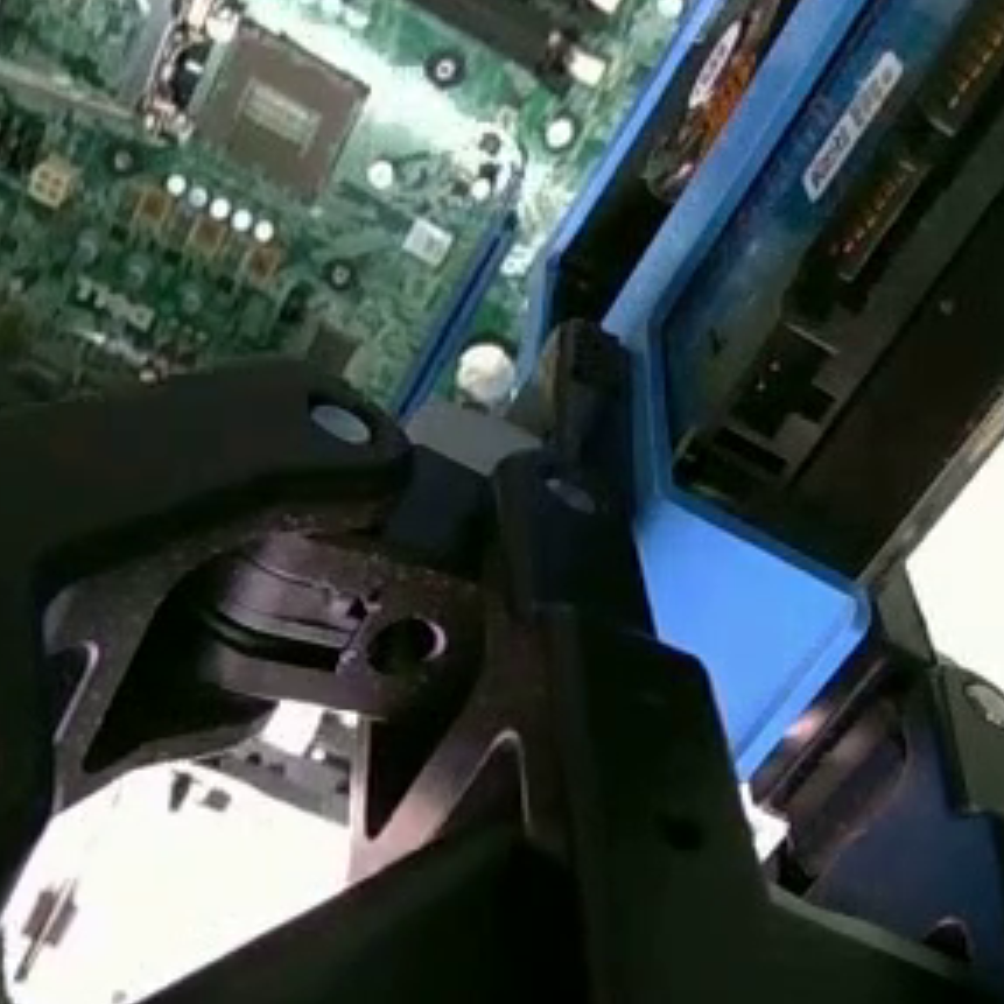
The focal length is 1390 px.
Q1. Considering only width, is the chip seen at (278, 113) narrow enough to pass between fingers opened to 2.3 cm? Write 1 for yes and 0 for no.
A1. 0

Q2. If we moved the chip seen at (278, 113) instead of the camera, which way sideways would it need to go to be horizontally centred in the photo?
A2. right

